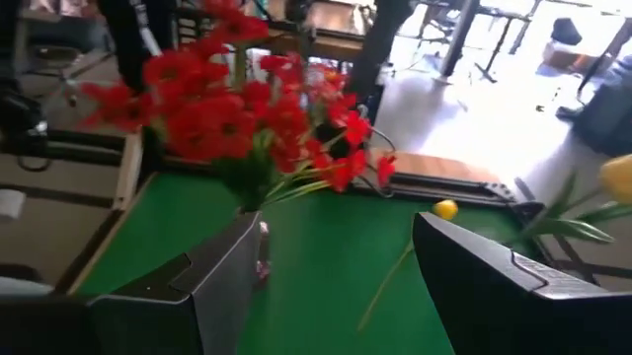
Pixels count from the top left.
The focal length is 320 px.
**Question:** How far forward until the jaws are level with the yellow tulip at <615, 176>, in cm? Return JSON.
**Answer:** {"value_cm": 13.6}

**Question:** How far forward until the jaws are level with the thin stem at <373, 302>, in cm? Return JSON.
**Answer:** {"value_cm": 27.0}

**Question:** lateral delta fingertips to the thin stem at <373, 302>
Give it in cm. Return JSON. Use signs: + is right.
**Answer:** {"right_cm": 7.5}

